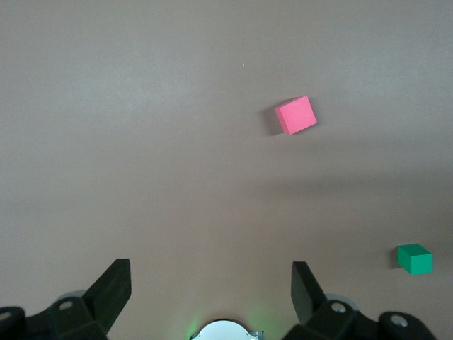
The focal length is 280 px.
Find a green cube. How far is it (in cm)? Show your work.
Location: (414, 258)
Edges: (415, 244), (415, 274)
Apparent size = 274 − 244 = 30 px
Real size ≈ 7.3 cm
Distance from the camera = focal length × real size / apparent size = 280 × 7.3 / 30 = 68.1 cm
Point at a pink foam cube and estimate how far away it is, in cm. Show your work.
Location: (296, 116)
Edges: (279, 122), (312, 109)
Apparent size = √((312 − 279)² + (122 − 109)²) = 35 px
Real size ≈ 6.8 cm
Distance from the camera = focal length × real size / apparent size = 280 × 6.8 / 35 = 54.4 cm
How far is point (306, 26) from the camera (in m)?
0.566
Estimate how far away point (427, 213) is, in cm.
66.0
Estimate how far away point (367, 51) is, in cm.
57.7
